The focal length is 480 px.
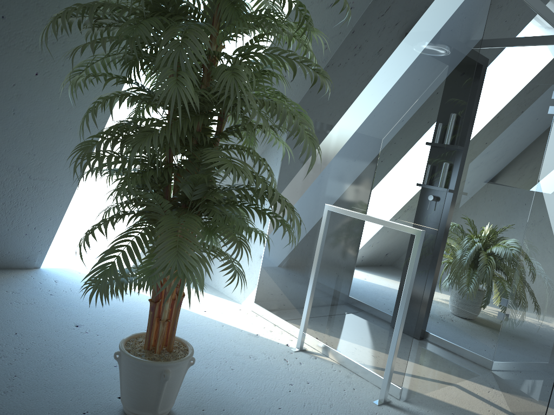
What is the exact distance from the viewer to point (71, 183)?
2.85m

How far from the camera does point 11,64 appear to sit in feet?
7.11

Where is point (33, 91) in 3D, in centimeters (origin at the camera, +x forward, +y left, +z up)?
(231, 117, 56)

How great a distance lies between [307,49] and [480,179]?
1.86m

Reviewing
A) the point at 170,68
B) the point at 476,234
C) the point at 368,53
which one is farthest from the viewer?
the point at 476,234

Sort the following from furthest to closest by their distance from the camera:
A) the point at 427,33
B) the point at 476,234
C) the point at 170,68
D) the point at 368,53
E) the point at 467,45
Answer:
the point at 476,234 → the point at 368,53 → the point at 427,33 → the point at 467,45 → the point at 170,68

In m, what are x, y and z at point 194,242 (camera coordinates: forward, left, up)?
(1.41, 0.24, -0.10)

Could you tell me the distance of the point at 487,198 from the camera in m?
3.15

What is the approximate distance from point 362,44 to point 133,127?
1.69 metres

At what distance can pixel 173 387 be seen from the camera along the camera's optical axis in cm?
182

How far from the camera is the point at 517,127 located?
3042mm

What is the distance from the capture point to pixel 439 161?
7.62 feet

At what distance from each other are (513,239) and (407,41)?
1425mm

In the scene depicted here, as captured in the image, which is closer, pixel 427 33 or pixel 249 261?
pixel 427 33

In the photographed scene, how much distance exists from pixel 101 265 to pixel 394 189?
1.55 m

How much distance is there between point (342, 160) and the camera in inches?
110

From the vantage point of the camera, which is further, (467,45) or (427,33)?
(427,33)

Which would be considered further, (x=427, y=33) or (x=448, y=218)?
(x=448, y=218)

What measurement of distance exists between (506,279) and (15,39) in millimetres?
2991

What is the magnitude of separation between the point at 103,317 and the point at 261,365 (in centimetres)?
94

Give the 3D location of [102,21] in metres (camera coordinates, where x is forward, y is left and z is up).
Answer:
(1.67, 0.61, 0.65)

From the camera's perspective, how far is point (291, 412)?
2.07 meters

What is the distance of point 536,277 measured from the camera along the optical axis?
2557 mm
